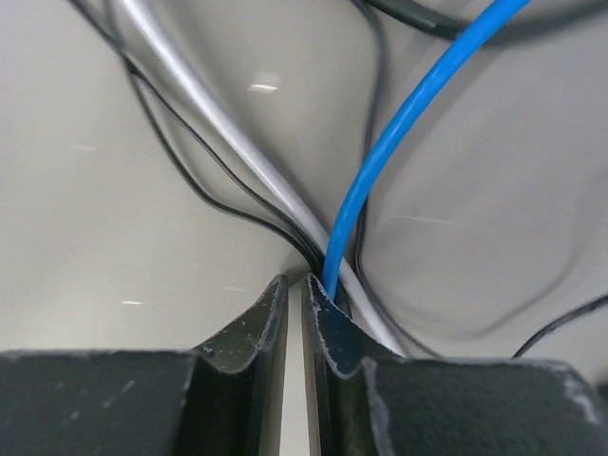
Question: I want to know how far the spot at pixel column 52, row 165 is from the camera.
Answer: About 0.133 m from the camera.

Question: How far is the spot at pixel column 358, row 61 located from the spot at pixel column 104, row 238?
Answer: roughly 0.114 m

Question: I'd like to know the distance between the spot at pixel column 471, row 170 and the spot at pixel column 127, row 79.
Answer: The distance is about 0.119 m.

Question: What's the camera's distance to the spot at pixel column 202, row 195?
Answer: The camera is 0.136 m from the spot at pixel column 202, row 195.

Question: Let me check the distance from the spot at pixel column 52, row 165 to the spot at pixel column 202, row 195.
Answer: It comes to 0.055 m.

